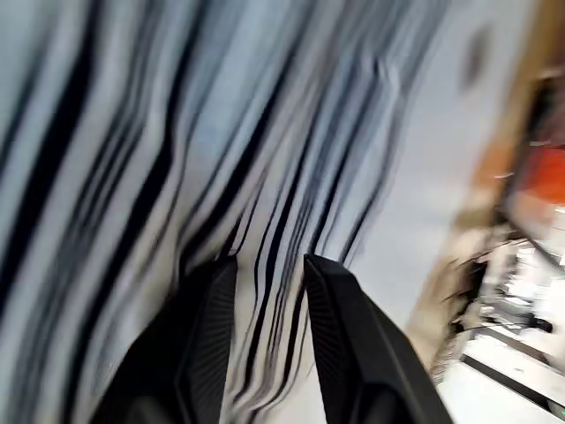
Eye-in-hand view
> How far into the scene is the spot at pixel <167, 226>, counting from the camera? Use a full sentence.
The distance between the camera and the spot at pixel <167, 226> comes out to 7.8 cm.
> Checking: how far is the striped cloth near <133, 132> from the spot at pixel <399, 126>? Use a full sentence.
Between the striped cloth near <133, 132> and the spot at pixel <399, 126>, the distance is 13.1 cm.
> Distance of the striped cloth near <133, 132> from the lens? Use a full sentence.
The striped cloth near <133, 132> appears at a camera distance of 6.8 cm.
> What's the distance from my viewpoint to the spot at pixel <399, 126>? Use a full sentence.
In camera coordinates, the spot at pixel <399, 126> has a depth of 14.4 cm.
